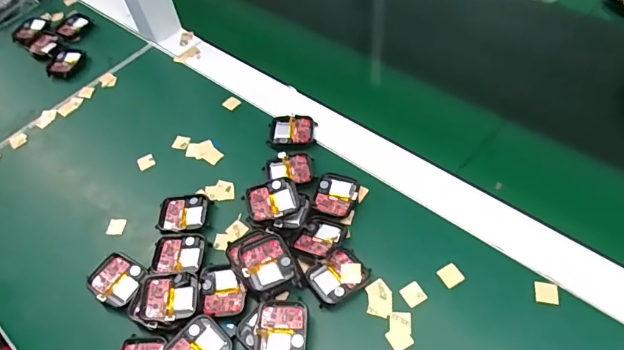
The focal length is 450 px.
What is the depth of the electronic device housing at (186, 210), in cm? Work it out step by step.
Edge pixels: (159, 213), (207, 213)
Physical span ≈ 4.3 cm
Span in pixels = 207 - 159 = 48 px
Distance from the camera = focal length × physical span / span in pixels = 450 × 4.3 / 48 = 40.3 cm
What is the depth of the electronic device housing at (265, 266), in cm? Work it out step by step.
Edge pixels: (239, 275), (287, 248)
Physical span ≈ 4.3 cm
Span in pixels = √((287 - 239)² + (275 - 248)²) = 55 px
Distance from the camera = focal length × physical span / span in pixels = 450 × 4.3 / 55 = 35.2 cm
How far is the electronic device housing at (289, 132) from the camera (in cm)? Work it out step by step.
Edge pixels: (269, 126), (316, 126)
Physical span ≈ 4.6 cm
Span in pixels = 316 - 269 = 47 px
Distance from the camera = focal length × physical span / span in pixels = 450 × 4.6 / 47 = 44.0 cm
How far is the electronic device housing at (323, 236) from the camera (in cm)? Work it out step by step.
Edge pixels: (291, 247), (347, 227)
Physical span ≈ 4.9 cm
Span in pixels = √((347 - 291)² + (247 - 227)²) = 59 px
Distance from the camera = focal length × physical span / span in pixels = 450 × 4.9 / 59 = 37.4 cm
